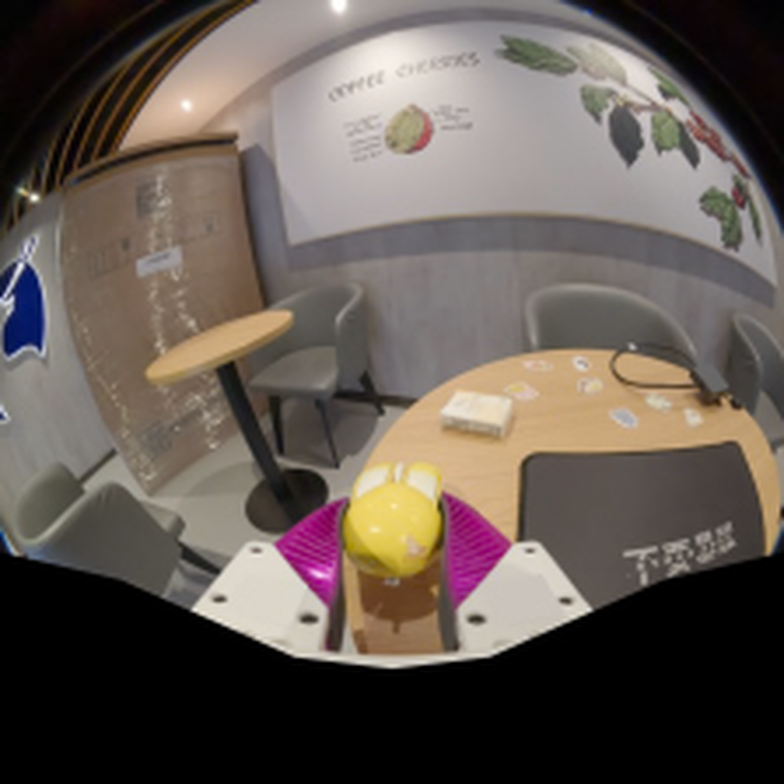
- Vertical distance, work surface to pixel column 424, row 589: 0.0 centimetres
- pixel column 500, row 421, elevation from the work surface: 1.7 centimetres
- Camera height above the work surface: 19.2 centimetres
